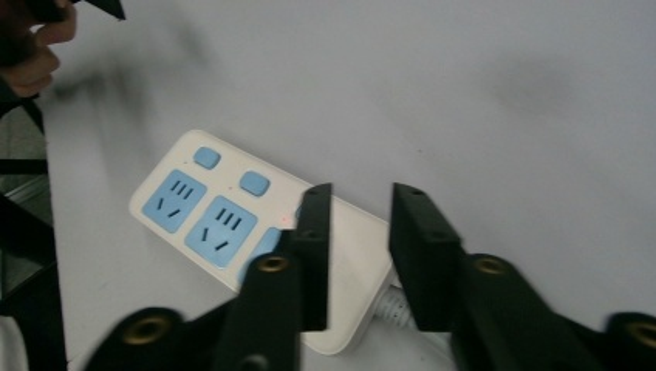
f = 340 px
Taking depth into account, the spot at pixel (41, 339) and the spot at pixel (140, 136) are 238 mm apart.
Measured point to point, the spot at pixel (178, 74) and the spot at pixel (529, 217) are 304 mm apart.
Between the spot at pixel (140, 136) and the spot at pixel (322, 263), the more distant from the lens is the spot at pixel (140, 136).
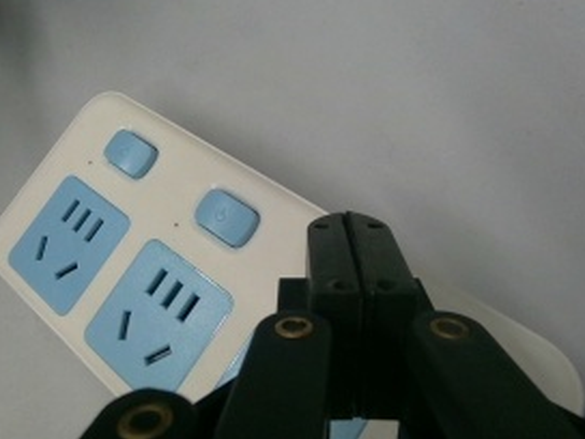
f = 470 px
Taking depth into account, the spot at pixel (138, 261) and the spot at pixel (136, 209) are 16 mm apart.
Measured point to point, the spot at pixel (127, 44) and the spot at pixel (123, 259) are 118 mm apart.
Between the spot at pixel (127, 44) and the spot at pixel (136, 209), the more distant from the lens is the spot at pixel (127, 44).
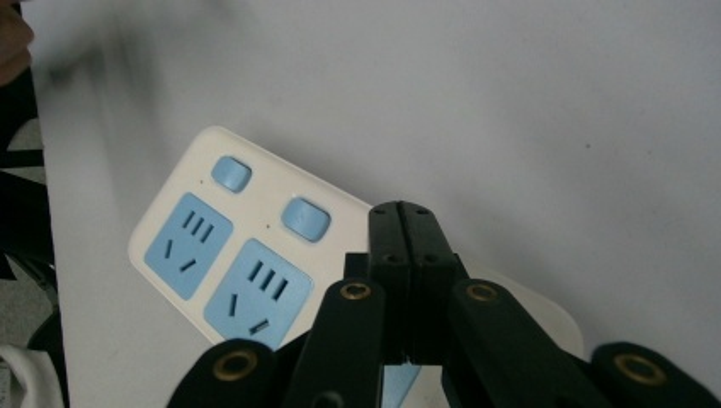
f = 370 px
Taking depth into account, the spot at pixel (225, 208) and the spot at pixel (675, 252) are 157 mm apart.
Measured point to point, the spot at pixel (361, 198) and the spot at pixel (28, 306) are 1526 mm apart.
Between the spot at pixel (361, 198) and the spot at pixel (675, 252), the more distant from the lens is the spot at pixel (361, 198).
